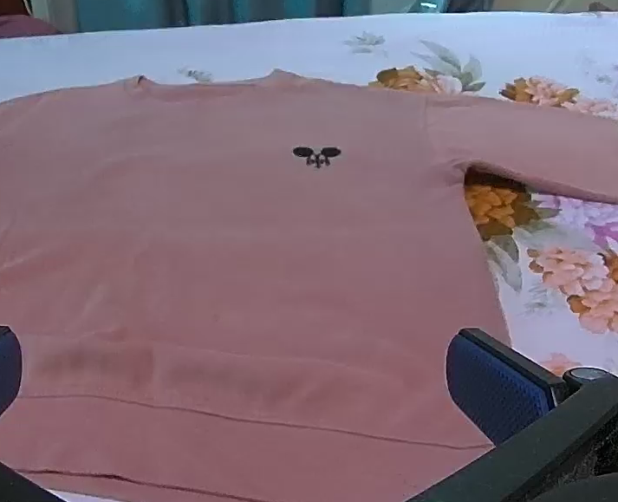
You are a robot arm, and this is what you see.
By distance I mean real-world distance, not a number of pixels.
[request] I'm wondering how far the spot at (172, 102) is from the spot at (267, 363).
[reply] Approx. 39.7 cm
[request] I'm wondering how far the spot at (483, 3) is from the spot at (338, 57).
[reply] Approx. 98.9 cm
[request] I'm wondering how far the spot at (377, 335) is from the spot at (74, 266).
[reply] Approx. 22.5 cm
